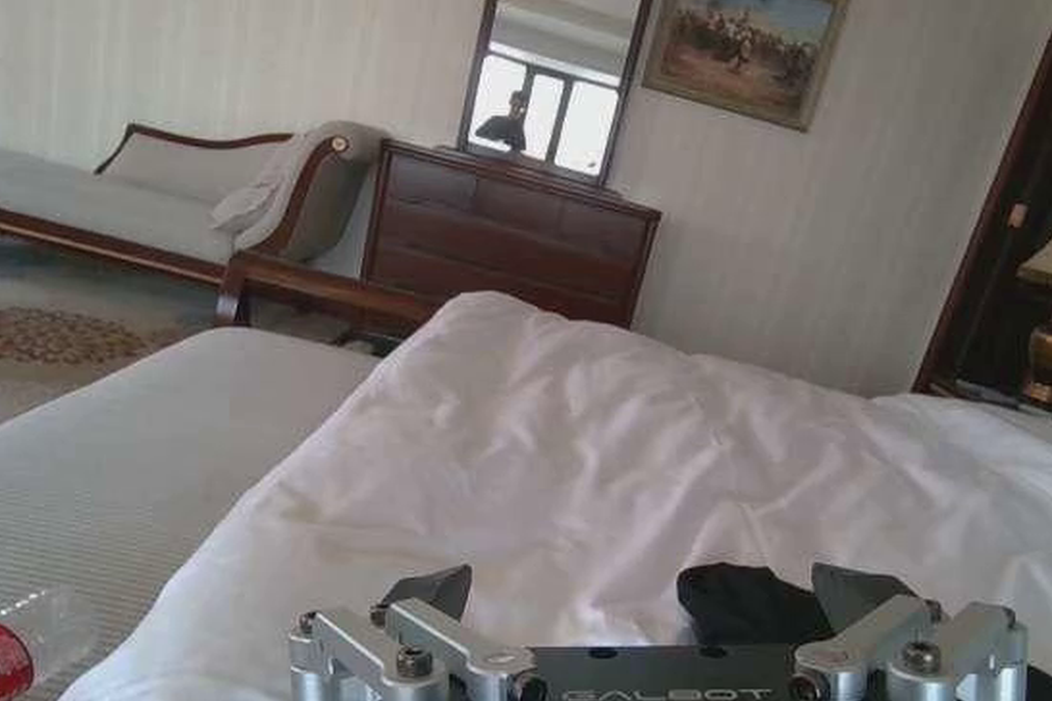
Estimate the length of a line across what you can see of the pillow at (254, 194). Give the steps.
Real size ≈ 45.4 cm
Endpoints: (219, 230), (302, 149)
Size in pixels = √((302 − 219)² + (230 − 149)²) = 116 px
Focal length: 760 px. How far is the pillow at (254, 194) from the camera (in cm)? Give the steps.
Depth = focal length × real size / size in pixels = 760 × 45.4 / 116 = 297.4 cm
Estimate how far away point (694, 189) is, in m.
3.559
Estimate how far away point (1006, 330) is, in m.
3.555
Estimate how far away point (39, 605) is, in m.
0.598
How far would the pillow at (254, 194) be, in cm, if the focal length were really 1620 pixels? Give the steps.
Depth = focal length × real size / size in pixels = 1620 × 45.4 / 116 = 634.0 cm
